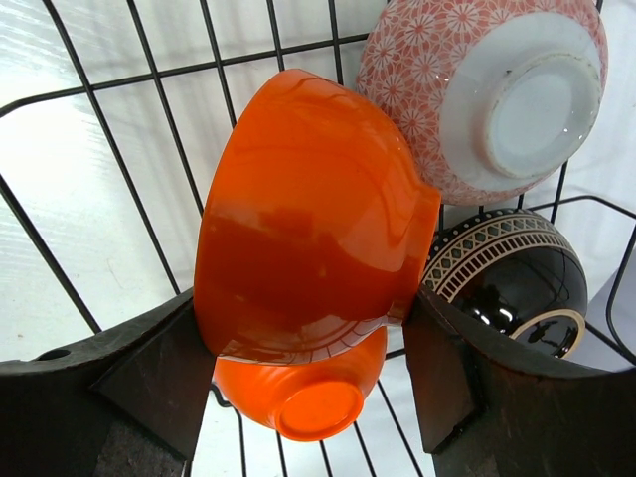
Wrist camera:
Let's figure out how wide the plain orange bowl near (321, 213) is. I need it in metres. 0.064 metres
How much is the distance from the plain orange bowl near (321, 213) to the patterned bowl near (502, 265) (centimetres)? 15.3 centimetres
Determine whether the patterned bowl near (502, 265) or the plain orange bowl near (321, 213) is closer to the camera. the plain orange bowl
